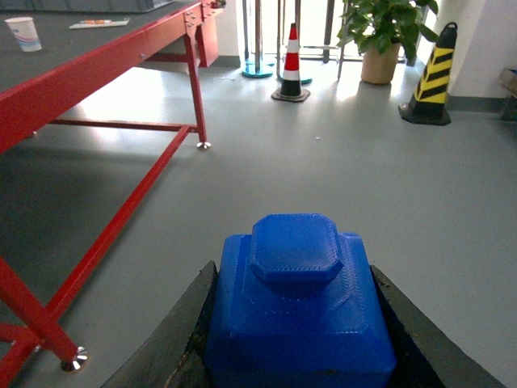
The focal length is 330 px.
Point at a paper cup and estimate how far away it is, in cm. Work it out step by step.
Pixel: (23, 34)
Edge pixels: (15, 37), (35, 30)
Size in the image = √((35 - 15)² + (37 - 30)²) = 21 px
Physical size ≈ 6.2 cm
Depth = focal length × physical size / size in the image = 330 × 6.2 / 21 = 97.4 cm
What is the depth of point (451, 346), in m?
0.064
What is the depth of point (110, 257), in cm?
139.1
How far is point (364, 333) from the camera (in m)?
0.070
